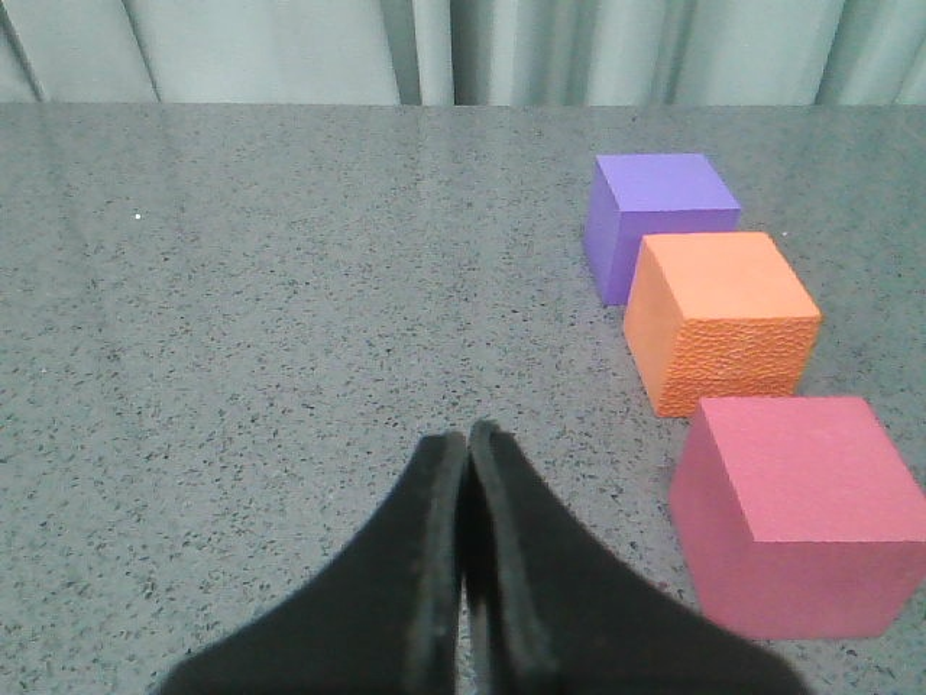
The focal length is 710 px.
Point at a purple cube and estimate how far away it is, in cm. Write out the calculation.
Location: (644, 194)
Opposite edges: (584, 248), (710, 162)
Size in pixels = sqrt((710 - 584)^2 + (248 - 162)^2) = 153 px
True size ≈ 8.2 cm
Distance from the camera = focal length * true size / size in pixels = 710 * 8.2 / 153 = 38.1 cm
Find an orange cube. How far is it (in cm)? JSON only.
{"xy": [721, 319], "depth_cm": 28.8}
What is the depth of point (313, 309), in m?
0.381
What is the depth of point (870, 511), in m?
0.216
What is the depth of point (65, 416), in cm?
32.1
